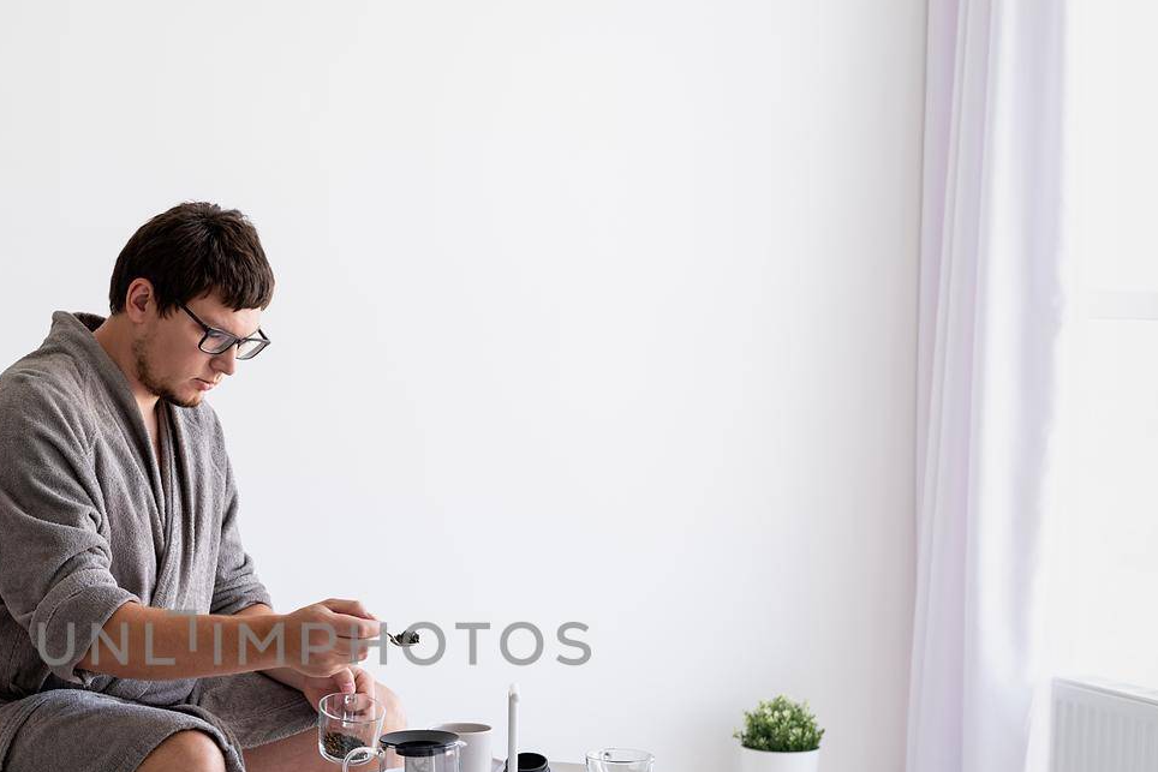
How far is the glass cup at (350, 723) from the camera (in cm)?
232.2
